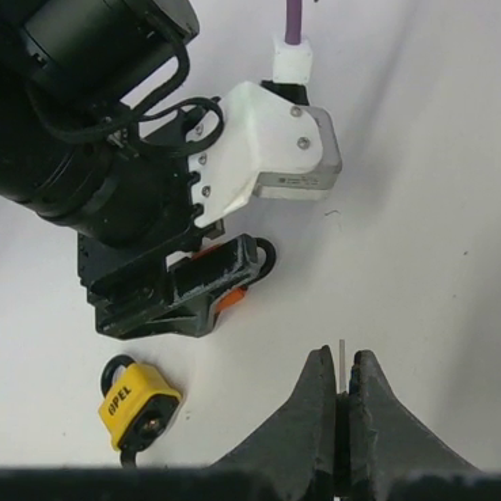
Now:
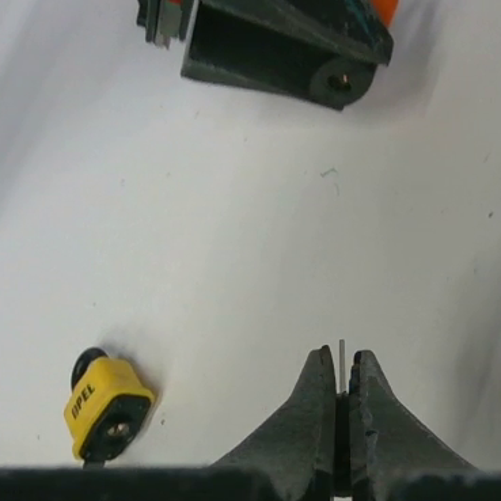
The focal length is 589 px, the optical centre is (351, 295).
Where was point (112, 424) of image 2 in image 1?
[146, 420]
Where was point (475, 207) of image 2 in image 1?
[453, 246]
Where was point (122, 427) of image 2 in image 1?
[154, 422]
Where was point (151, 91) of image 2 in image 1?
hidden
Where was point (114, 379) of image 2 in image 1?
[148, 381]
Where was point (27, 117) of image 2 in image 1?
hidden
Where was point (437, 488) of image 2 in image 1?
on the gripper
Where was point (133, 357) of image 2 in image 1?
[157, 363]
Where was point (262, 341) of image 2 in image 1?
[277, 350]
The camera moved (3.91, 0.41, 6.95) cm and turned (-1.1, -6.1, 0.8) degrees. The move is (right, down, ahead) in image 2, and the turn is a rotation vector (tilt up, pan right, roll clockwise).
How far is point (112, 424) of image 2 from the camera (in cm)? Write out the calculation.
Same point in image 1: (146, 420)
Lens distortion: small
Corrected for the turn = (146, 420) rotated by (1.1, 6.1, -0.8) degrees = (216, 407)
Disparity in x = 216 - 112 = 104 px
Pixels from centre = 216 - 351 = -135 px
Depth = (focal length * move right - pixels from centre * move ahead) / disparity = (589 * 3.91 - (-135) * 6.95) / 104 = (2302.99 - (-938.25)) / 104 = 3241.24 / 104 = 31.2 cm
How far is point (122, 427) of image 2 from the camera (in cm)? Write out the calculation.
Same point in image 1: (154, 422)
Lens distortion: small
Corrected for the turn = (154, 422) rotated by (1.1, 6.1, -0.8) degrees = (224, 409)
Disparity in x = 224 - 122 = 102 px
Pixels from centre = 224 - 351 = -127 px
Depth = (focal length * move right - pixels from centre * move ahead) / disparity = (589 * 3.91 - (-127) * 6.95) / 102 = (2302.99 - (-882.65)) / 102 = 3185.64 / 102 = 31.2 cm
